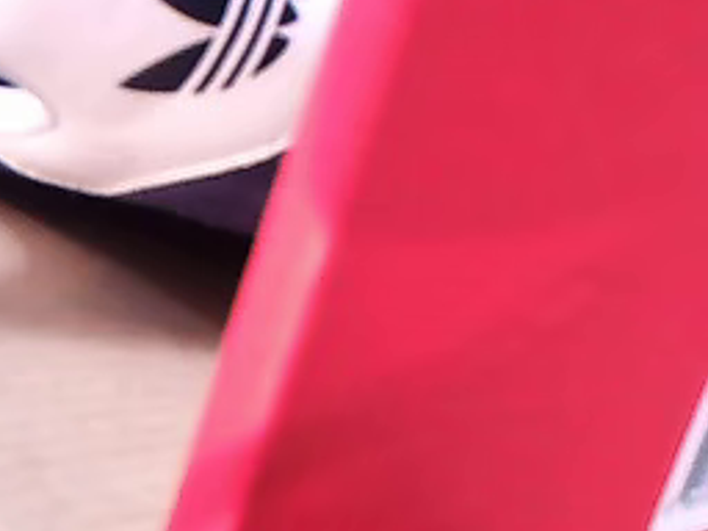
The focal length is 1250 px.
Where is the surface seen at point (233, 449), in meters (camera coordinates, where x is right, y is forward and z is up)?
(-0.008, 0.081, -0.012)

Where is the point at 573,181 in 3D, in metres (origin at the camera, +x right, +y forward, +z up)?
(0.017, 0.094, 0.006)

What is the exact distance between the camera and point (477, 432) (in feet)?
0.318

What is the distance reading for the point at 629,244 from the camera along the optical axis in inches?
4.08

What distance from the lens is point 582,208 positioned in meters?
0.096

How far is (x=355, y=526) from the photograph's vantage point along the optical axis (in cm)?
9.0

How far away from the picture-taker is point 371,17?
2.97 inches

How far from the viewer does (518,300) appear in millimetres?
94

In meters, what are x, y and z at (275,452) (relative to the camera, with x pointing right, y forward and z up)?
(-0.005, 0.081, -0.012)

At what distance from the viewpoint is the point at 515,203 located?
0.089m

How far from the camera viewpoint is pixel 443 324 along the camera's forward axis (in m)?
0.089

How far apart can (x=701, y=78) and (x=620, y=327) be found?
22 millimetres

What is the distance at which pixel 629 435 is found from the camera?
0.390 feet
